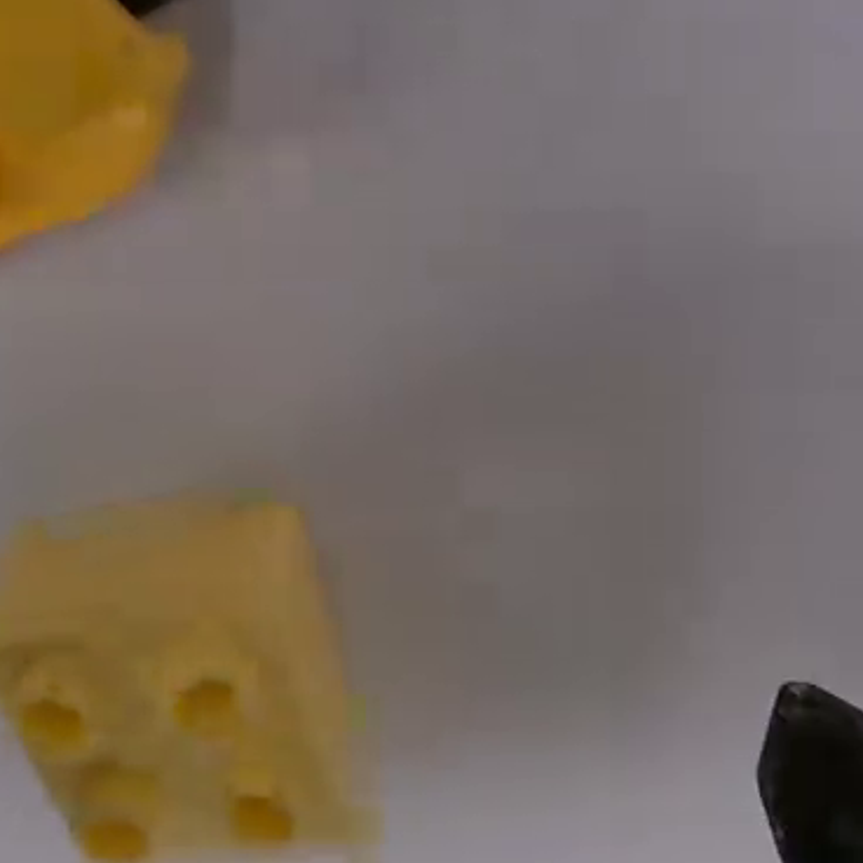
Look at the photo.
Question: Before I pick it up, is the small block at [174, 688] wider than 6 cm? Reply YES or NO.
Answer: NO.

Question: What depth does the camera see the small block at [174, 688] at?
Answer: About 91 mm.

